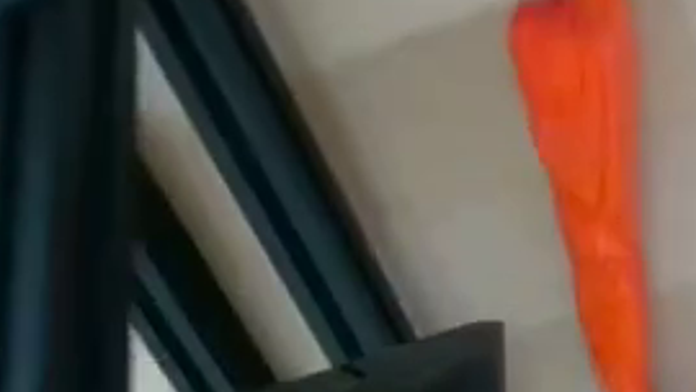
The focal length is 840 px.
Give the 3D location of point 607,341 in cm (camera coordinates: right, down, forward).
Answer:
(7.1, 4.0, 22.0)

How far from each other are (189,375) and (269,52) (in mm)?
104

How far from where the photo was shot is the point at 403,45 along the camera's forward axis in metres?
0.212

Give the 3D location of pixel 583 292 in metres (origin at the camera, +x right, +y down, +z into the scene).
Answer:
(0.063, 0.026, 0.217)

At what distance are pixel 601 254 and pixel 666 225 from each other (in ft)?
0.078

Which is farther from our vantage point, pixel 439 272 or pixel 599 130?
pixel 439 272

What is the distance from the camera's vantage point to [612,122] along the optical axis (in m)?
0.190

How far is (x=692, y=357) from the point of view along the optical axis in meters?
0.237

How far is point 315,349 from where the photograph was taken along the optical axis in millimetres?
262

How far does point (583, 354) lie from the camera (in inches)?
9.69

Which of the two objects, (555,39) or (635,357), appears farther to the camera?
(635,357)

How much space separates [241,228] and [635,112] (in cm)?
11.5

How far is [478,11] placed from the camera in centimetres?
20.1

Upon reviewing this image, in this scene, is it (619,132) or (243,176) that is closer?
(619,132)

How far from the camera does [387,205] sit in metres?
0.236

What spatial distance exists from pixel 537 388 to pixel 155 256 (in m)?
0.119

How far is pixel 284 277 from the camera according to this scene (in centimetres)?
24.4

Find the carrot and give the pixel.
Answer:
[586,168]
